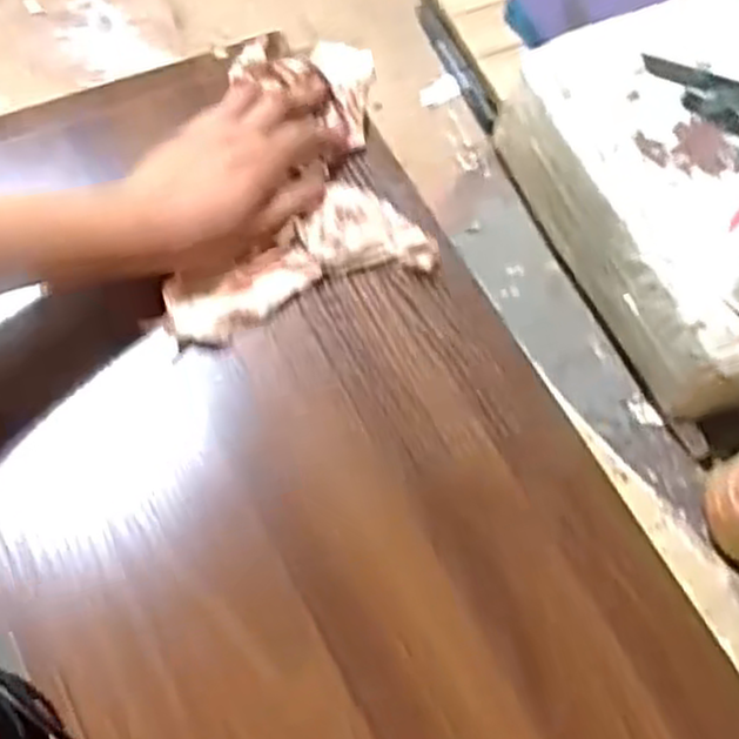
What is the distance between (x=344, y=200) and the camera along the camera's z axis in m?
0.61

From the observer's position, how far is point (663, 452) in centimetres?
66.5

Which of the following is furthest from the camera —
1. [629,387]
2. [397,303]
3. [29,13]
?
[29,13]

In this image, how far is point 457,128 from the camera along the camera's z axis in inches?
29.88

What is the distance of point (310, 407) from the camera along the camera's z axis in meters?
0.57

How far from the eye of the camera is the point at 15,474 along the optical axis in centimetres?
49.9

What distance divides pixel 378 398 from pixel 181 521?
0.470 feet

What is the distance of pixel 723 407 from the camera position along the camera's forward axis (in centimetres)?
66.6

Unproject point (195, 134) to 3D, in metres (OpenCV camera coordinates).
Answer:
(-0.110, -0.148, 0.578)

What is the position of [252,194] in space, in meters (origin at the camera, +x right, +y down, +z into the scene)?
(-0.071, -0.105, 0.554)

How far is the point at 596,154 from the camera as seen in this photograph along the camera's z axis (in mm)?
631

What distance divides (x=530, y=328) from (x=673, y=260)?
0.390 ft

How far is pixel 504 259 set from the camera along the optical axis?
2.329ft

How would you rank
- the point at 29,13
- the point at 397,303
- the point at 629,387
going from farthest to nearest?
the point at 29,13, the point at 629,387, the point at 397,303

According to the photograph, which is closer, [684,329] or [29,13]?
[684,329]

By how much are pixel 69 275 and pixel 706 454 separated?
0.45 metres

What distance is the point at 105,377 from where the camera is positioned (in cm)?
54.0

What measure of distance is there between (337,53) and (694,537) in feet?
1.37

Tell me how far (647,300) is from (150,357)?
324 millimetres

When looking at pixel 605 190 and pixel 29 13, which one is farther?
pixel 29 13

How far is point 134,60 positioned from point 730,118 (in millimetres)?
455

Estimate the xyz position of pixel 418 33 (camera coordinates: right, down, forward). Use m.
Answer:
(0.040, -0.281, 0.779)
